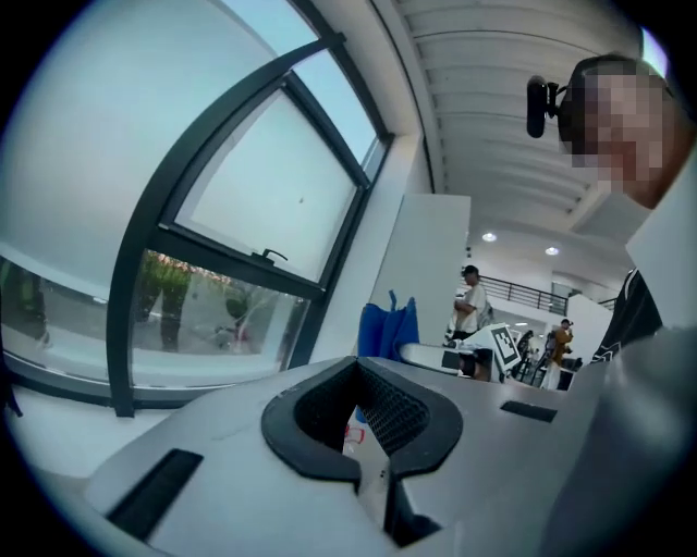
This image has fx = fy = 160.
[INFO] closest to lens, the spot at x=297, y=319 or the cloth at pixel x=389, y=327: the cloth at pixel x=389, y=327
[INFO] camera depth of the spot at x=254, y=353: 84.0 centimeters
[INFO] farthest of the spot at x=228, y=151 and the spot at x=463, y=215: the spot at x=463, y=215
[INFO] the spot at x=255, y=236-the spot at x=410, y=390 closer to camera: the spot at x=410, y=390
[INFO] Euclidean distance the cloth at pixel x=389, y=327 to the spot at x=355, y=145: 133.1 centimeters
